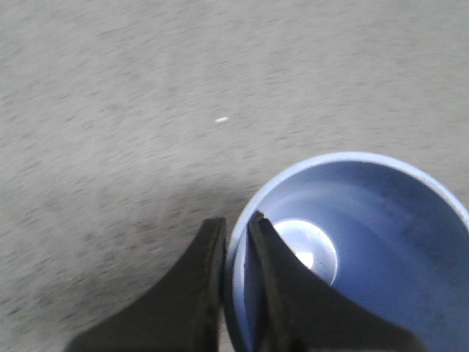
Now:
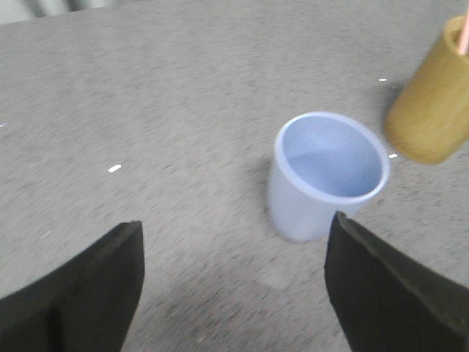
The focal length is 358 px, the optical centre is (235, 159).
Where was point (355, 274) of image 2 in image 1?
on the gripper
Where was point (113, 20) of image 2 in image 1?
out of view
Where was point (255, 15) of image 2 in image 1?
out of view
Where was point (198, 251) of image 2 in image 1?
hidden
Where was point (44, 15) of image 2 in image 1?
out of view
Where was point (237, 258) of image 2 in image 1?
hidden
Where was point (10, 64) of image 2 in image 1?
out of view
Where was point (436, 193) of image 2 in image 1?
out of view
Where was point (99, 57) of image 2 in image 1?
out of view
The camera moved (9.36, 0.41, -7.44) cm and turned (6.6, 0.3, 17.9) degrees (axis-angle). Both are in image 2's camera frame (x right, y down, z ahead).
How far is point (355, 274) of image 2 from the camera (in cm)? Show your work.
Match in image 1: it moves with the camera, so can't triangulate
Depth ≈ 9.5 cm
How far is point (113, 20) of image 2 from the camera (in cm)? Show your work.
Match in image 1: out of view, so can't triangulate
Depth ≈ 47.4 cm
